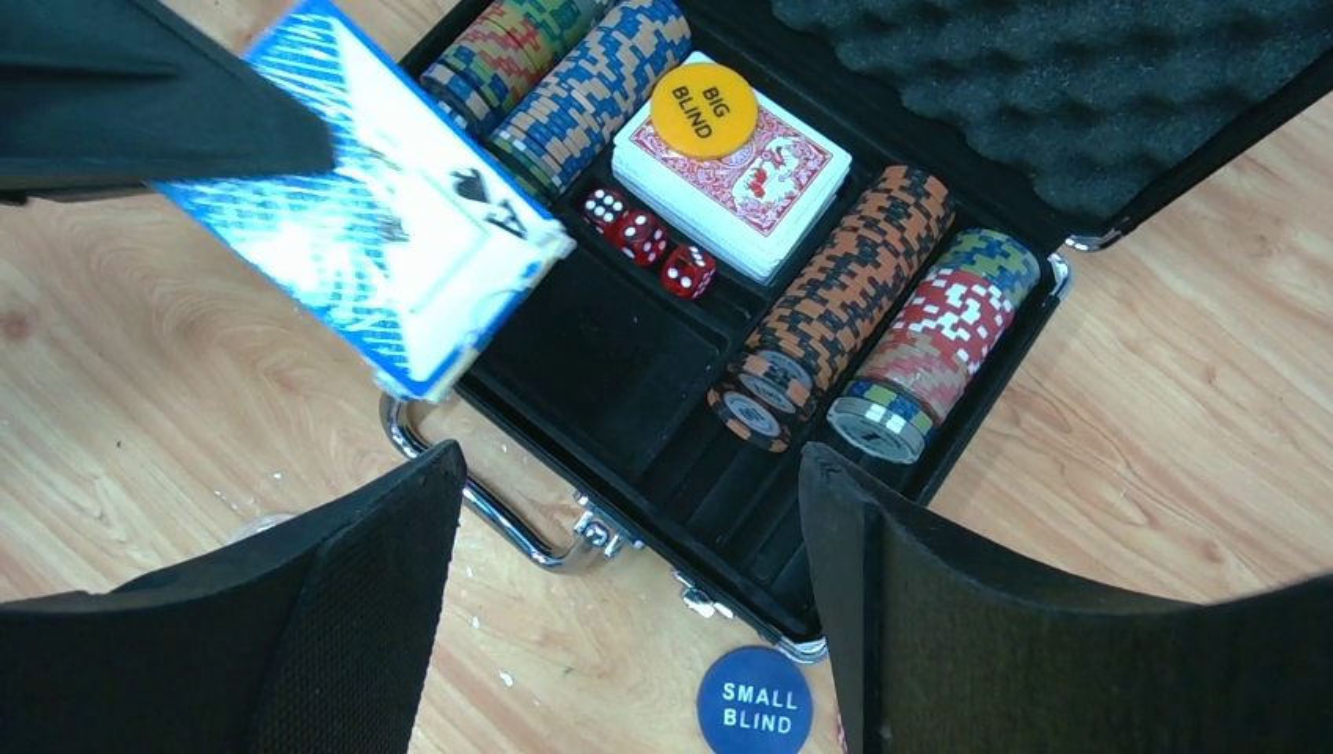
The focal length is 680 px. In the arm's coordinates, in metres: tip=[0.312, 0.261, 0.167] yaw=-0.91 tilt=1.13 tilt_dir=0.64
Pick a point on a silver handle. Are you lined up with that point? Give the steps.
Silver handle: at (599, 541)
Spot straight below the gripper: (633, 501)
Gap right in the image ≈ -0.013 m
Gap up in the image ≈ -0.015 m
Image right, in the arm's axes = (cos(yaw), sin(yaw)) = (cos(-0.91), sin(-0.91)) = (0.614, -0.790)
Image up, in the arm's axes = (-sin(yaw), cos(yaw)) = (0.790, 0.614)
Move = gap right × image right + gap up × image up = -0.013 × (0.614, -0.790) + (-0.015) × (0.790, 0.614) = (-0.020, 0.001) m
Goal = tip + move = (0.312, 0.261) + (-0.020, 0.001) = (0.292, 0.262) m
Distance to move = √((-0.020)² + 0.001²) = 0.02002 m
Lined up (within 0.02 m)? 0.02002 ≥ 0.02, so no
